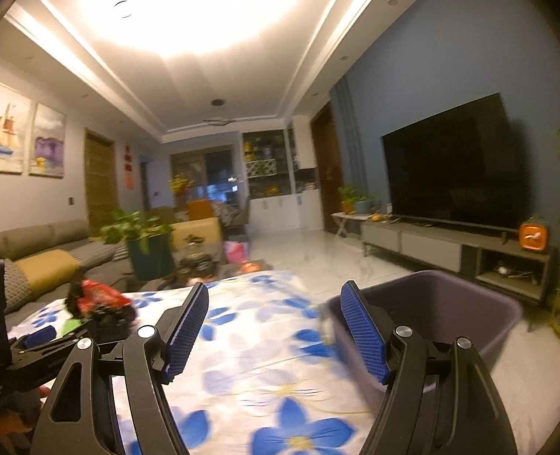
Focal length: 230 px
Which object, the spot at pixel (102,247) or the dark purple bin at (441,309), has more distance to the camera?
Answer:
The spot at pixel (102,247).
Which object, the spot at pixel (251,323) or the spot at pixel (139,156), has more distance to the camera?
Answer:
The spot at pixel (139,156).
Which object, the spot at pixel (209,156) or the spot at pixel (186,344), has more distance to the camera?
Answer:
The spot at pixel (209,156).
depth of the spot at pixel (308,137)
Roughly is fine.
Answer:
About 457 centimeters.
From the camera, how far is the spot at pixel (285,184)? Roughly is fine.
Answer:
About 524 centimeters.
